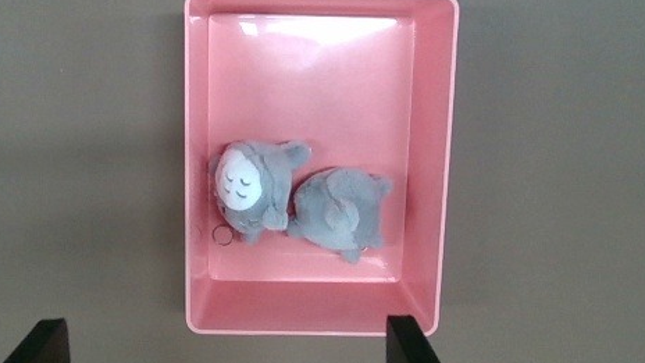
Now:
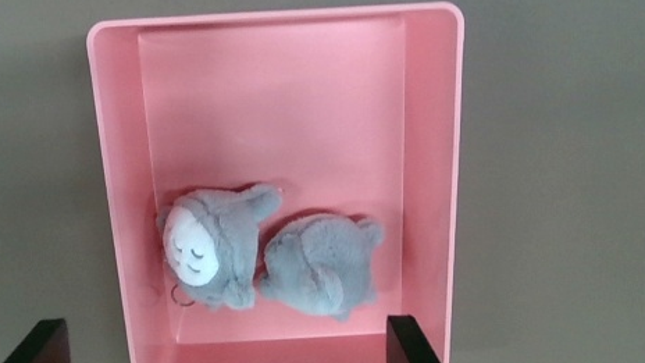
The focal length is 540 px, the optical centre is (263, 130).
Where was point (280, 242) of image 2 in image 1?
[308, 185]
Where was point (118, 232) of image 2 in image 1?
[189, 153]
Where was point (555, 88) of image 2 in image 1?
[531, 81]
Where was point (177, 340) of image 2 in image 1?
[213, 276]
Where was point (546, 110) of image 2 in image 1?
[524, 99]
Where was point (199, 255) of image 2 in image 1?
[247, 183]
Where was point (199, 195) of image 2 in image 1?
[247, 141]
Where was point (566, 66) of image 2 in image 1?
[540, 64]
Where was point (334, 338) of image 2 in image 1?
[345, 283]
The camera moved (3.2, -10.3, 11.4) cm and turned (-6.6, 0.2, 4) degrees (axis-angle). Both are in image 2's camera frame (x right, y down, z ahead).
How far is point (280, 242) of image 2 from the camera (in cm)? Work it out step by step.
Match in image 1: (308, 185)
Lens distortion: small
Without the rotation = (308, 185) rotated by (6.6, -0.2, -4) degrees = (307, 119)
Shift in y = 119 - 242 = -123 px
Pixels from centre = 119 - 130 = -11 px
Depth = (focal length * move down - pixels from centre * move ahead) / shift = (540 * (-10.3) - (-11) * 11.4) / (-123) = (-5562 - (-125.4)) / (-123) = -5436.6 / (-123) = 44.2 cm
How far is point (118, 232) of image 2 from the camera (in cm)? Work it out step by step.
Match in image 1: (189, 153)
Lens distortion: small
Without the rotation = (189, 153) rotated by (6.6, -0.2, -4) degrees = (187, 96)
Shift in y = 96 - 232 = -136 px
Pixels from centre = 96 - 130 = -34 px
Depth = (focal length * move down - pixels from centre * move ahead) / shift = (540 * (-10.3) - (-34) * 11.4) / (-136) = (-5562 - (-387.6)) / (-136) = -5174.4 / (-136) = 38.0 cm
